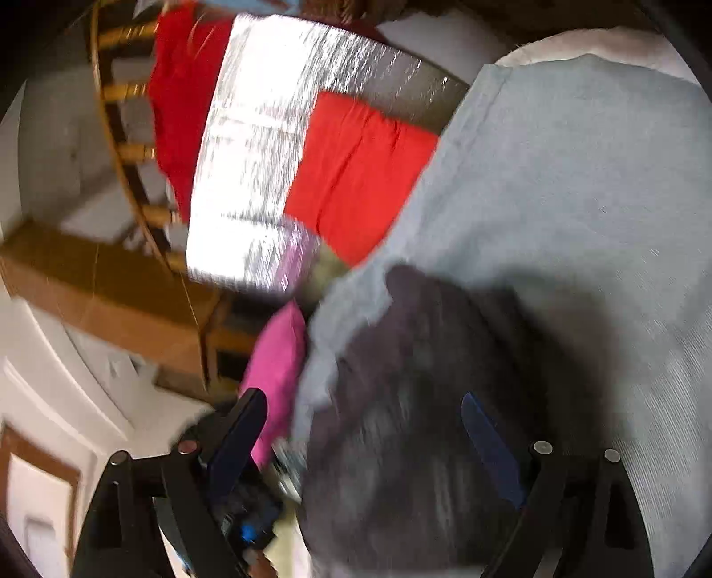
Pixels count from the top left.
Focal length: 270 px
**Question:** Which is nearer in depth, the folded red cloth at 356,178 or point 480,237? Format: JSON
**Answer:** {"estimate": "point 480,237"}

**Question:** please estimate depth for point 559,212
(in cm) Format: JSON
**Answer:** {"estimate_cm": 16.7}

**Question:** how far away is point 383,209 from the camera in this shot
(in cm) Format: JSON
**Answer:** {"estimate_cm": 56.9}

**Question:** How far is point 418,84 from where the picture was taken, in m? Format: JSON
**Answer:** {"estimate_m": 0.519}

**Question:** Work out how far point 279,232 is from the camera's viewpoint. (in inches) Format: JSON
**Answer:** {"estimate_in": 34.2}

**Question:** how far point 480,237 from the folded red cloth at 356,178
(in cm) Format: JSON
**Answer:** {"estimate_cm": 42.9}

